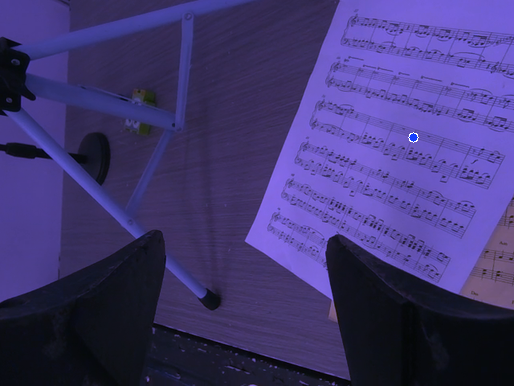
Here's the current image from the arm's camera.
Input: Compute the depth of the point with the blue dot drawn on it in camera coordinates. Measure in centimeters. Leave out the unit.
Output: 29.9
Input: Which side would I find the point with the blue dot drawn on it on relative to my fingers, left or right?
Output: right
